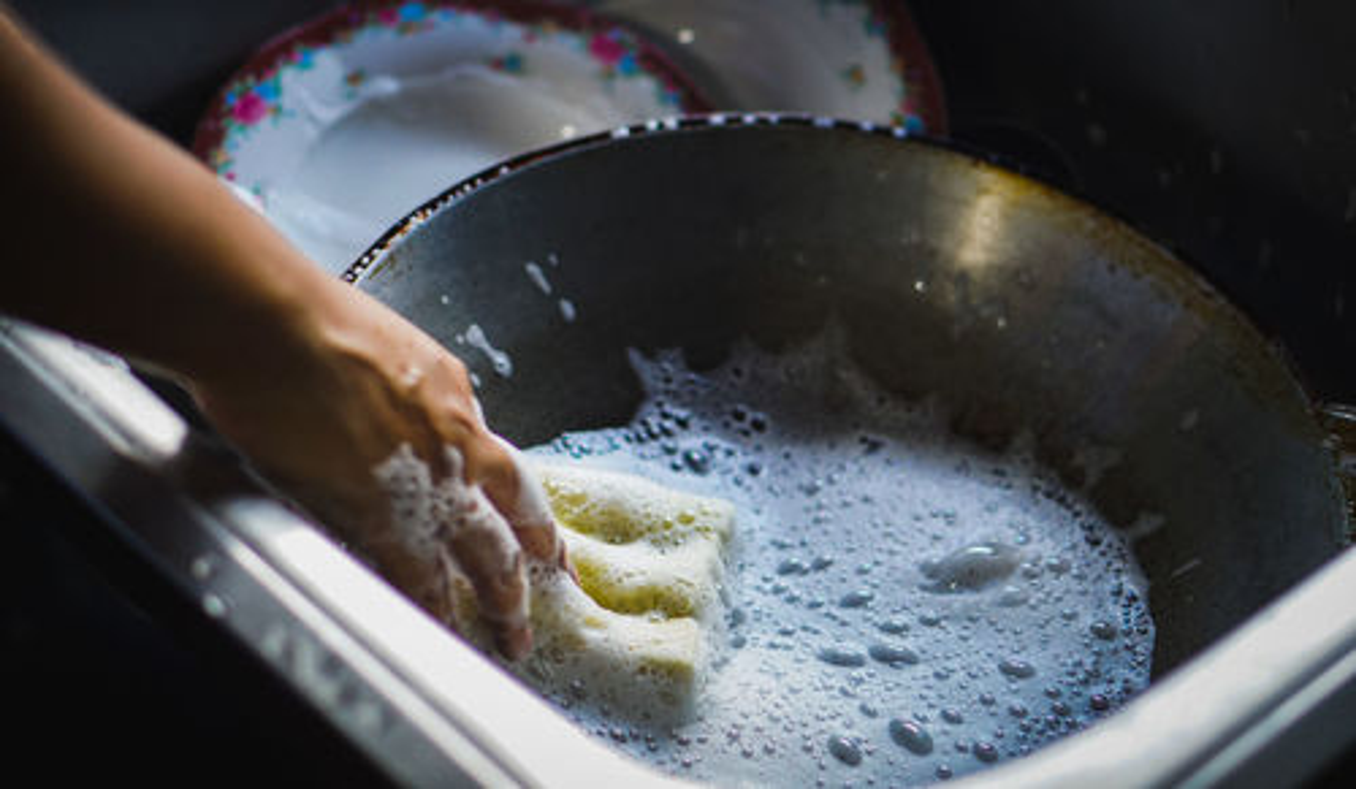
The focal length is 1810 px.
Could you check if the metal pot interior at pixel 909,324 is closer to the camera than 0.5 metres? Answer yes or no.
No.
I want to know how far the soapy sponge at pixel 630,589 is from the camera. I need it in m.
0.624 metres.
I'd like to know the distance between the metal pot interior at pixel 909,324 and the soapy sponge at pixel 630,589. I need it in m.
0.176 metres.
distance camera the surface at 1172,408
I need it in m.
0.656 metres.
What distance is the surface at 964,570 from the camera at (m)?
0.662 metres.
How far does the surface at 736,587 lie from the point of view of this shot (m)?
0.653 metres.
